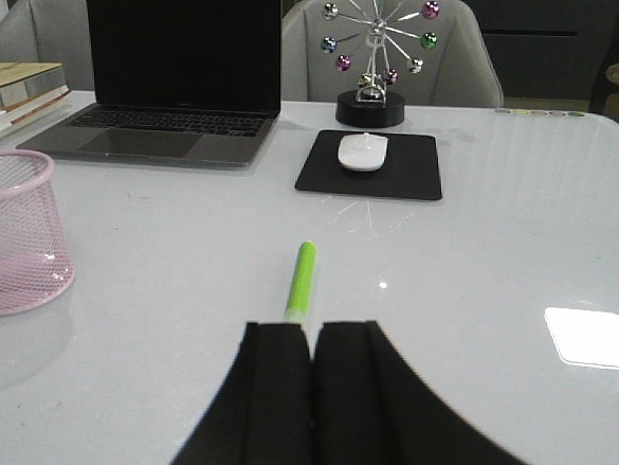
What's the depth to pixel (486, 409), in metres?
0.323 metres.
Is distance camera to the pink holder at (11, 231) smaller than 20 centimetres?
Nope.
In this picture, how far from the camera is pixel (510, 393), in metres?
0.334 metres.
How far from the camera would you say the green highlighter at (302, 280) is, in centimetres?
41.8 centimetres.
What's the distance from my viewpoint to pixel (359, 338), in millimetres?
108 millimetres.
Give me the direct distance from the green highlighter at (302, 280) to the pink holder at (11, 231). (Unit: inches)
8.4 inches.
